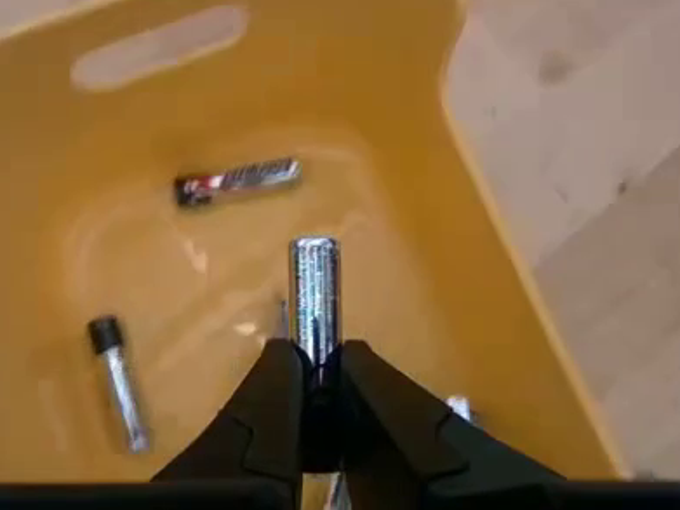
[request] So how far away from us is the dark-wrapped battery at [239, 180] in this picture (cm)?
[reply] It's roughly 18.9 centimeters from the lens.
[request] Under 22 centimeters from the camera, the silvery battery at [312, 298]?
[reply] yes
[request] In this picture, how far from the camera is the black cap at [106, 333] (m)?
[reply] Looks like 0.165 meters.
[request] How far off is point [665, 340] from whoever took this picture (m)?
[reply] I'd say 0.208 meters.
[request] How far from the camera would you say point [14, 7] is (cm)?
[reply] About 19.7 centimeters from the camera.
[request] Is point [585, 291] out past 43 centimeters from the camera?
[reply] no
